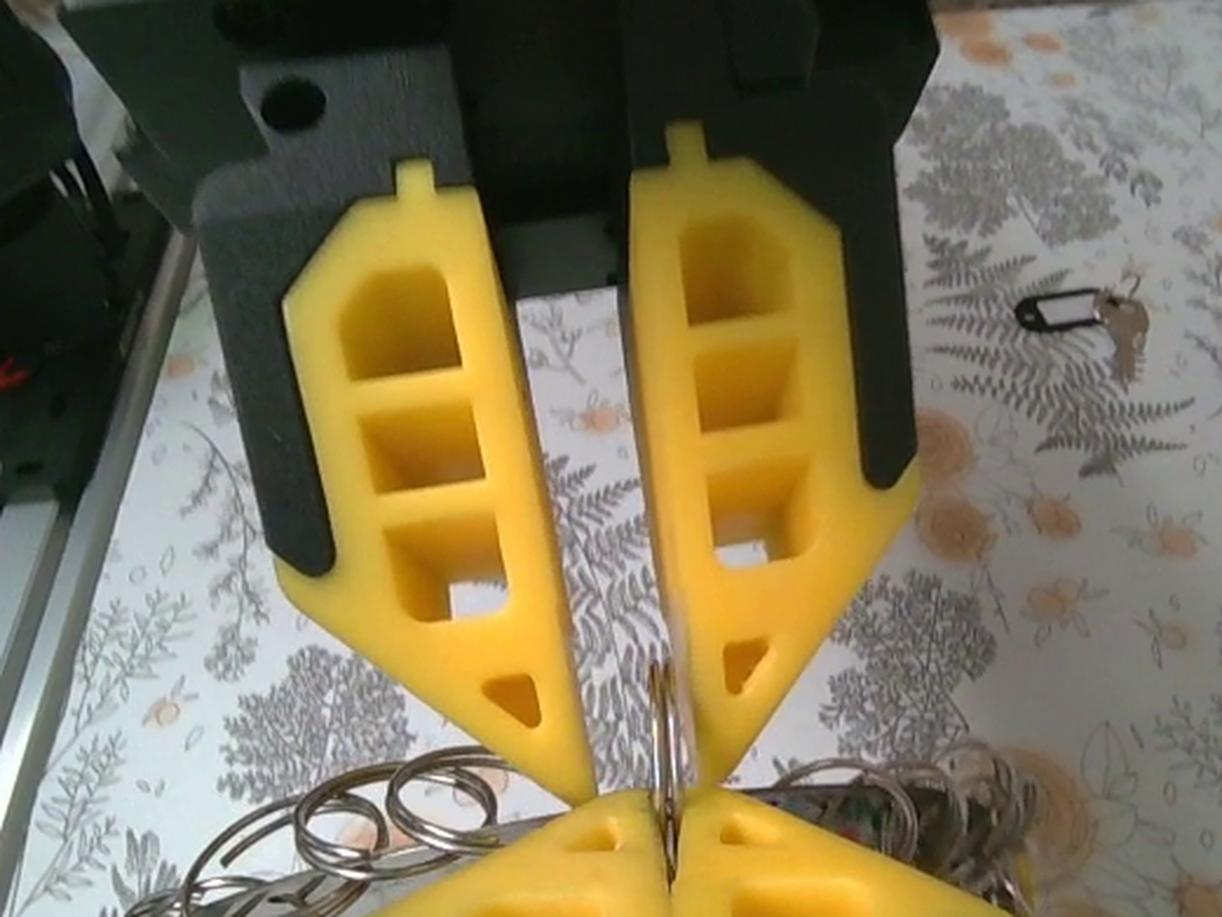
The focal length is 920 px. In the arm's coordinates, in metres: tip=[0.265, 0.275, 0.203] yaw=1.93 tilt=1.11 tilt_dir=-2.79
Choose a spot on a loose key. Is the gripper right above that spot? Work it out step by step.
Loose key: at (1129, 334)
Where the gripper would land: below the image
Gap right in the image: about 0.217 m
Gap up in the image: about 0.275 m
Image right, in the arm's axes = (cos(yaw), sin(yaw)) = (cos(1.93), sin(1.93)) = (-0.352, 0.936)
Image up, in the arm's axes = (-sin(yaw), cos(yaw)) = (-0.936, -0.352)
Move = gap right * image right + gap up * image up = 0.217 * (-0.352, 0.936) + 0.275 * (-0.936, -0.352) = (-0.334, 0.106) m
Target = tip + move = (0.265, 0.275) + (-0.334, 0.106) = (-0.069, 0.381) m
Length of the move = sqrt((-0.334)^2 + 0.106^2) = 0.350 m
Lined up (within 0.02 m)? 0.350 >= 0.02, so no
